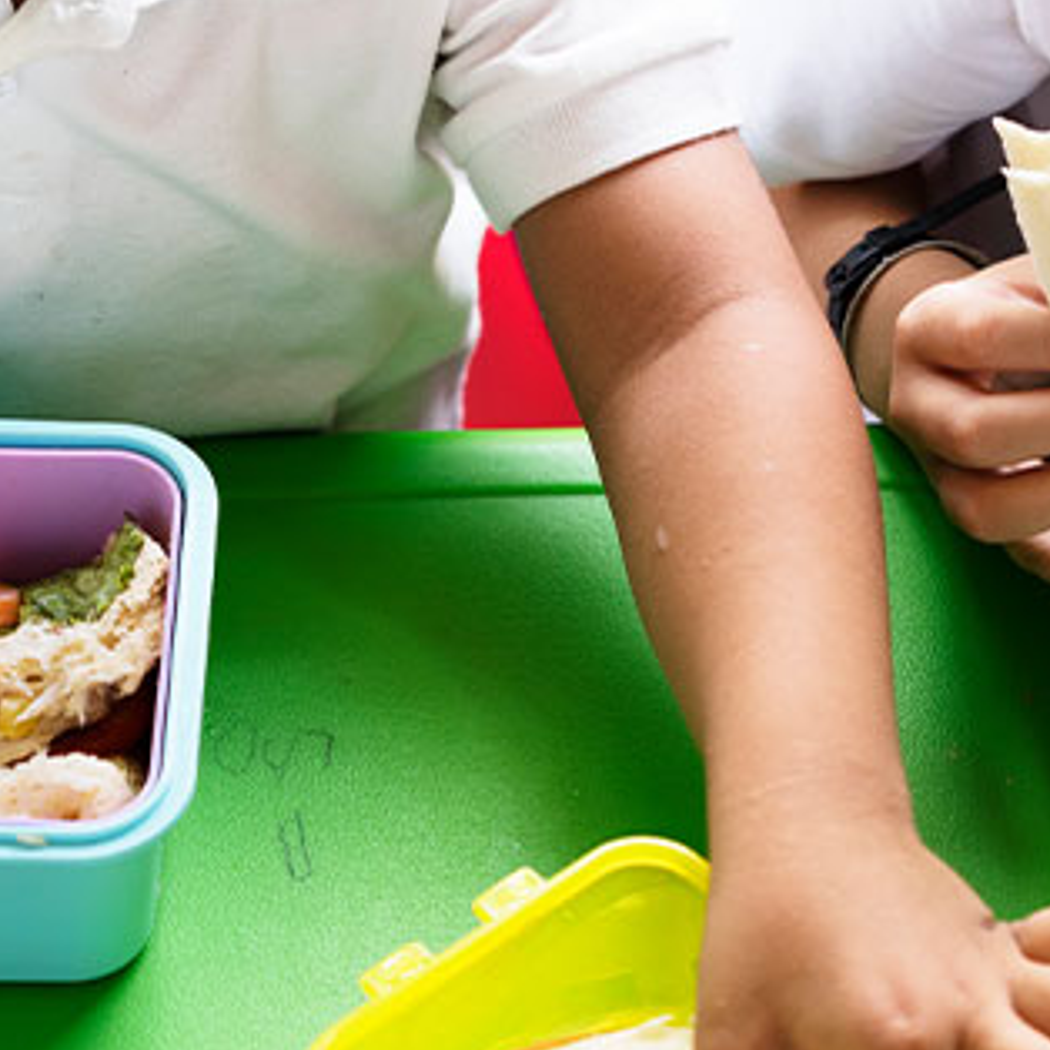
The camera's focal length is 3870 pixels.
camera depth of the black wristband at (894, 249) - 107.0 cm
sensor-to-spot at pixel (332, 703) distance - 98.7 cm
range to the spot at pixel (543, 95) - 96.5 cm
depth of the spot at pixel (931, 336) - 97.3 cm
